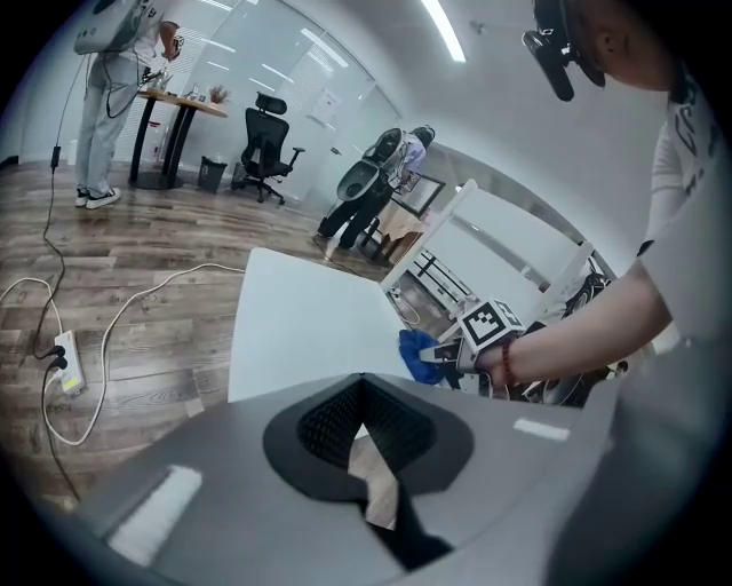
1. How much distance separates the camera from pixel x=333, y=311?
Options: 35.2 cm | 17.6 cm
35.2 cm
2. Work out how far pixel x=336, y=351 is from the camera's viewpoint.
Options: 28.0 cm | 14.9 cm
28.0 cm
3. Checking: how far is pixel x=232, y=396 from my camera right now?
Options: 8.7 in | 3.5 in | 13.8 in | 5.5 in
5.5 in
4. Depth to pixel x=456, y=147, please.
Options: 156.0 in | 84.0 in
84.0 in
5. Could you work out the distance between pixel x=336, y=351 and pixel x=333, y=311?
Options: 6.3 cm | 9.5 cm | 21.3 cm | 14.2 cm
9.5 cm
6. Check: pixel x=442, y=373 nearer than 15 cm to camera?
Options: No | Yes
No
